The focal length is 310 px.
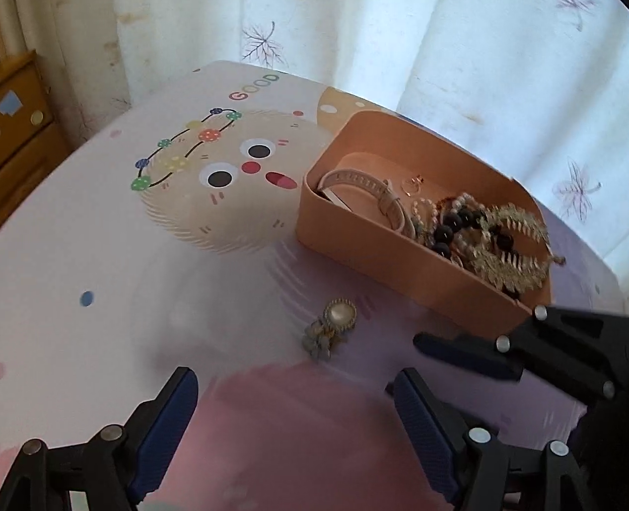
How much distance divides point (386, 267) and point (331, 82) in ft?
0.89

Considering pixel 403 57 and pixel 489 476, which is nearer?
pixel 489 476

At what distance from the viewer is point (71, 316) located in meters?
0.14

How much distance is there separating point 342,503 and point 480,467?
0.334ft

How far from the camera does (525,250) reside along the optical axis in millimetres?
210

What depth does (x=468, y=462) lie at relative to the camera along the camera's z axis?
0.201 feet

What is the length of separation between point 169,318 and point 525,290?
227 mm

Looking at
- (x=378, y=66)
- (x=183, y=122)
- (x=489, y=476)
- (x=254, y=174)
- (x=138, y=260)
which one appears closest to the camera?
(x=489, y=476)

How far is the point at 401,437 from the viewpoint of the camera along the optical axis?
0.469 ft

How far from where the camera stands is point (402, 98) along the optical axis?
309 millimetres

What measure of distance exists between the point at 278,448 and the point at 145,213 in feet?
0.57

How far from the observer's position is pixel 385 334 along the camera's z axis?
0.575 ft

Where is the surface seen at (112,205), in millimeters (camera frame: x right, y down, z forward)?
(-149, -42, 192)

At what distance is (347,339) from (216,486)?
0.357ft

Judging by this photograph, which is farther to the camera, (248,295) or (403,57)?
(403,57)

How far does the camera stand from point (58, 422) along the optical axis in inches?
4.25

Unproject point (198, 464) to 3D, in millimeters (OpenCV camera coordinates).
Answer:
(-57, 103, 118)

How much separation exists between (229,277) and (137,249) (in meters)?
0.07

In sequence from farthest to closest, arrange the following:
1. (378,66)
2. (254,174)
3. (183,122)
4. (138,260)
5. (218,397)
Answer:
(378,66)
(183,122)
(254,174)
(138,260)
(218,397)

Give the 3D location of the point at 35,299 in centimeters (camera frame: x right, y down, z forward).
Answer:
(-18.9, 2.3, 14.2)

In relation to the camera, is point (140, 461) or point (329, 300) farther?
point (329, 300)

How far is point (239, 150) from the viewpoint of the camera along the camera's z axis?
0.24 m

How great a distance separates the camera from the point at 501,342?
4.80 inches
